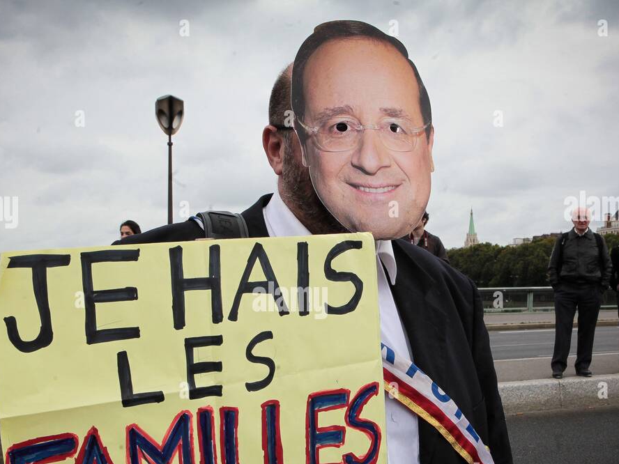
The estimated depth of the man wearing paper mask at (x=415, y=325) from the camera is 1.46 meters.
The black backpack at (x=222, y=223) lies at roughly 1.38 meters from the camera.
